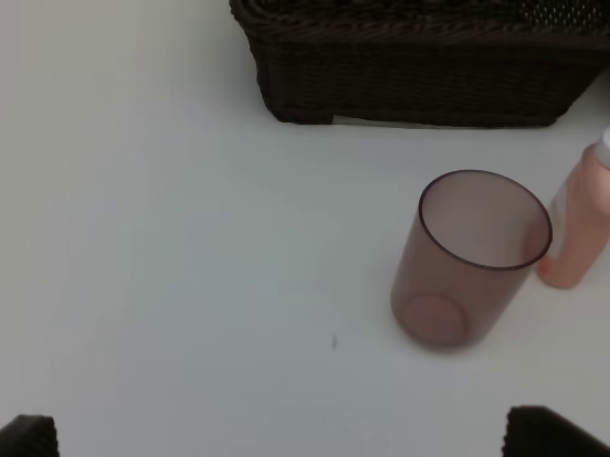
Prompt: Do you know how wide the mauve cup is (millimeters)? A rough figure will do. Just the number.
Response: 68

Prompt: How far apart, point to point, are the brown basket seen at (463, 63) and the mauve cup seen at (481, 231) (millimeters)? A rough figure will do. Just the number.
Response: 148

Prompt: How long is the mauve cup from one end to the other (millimeters)? A rough figure will do. Just the number.
Response: 110

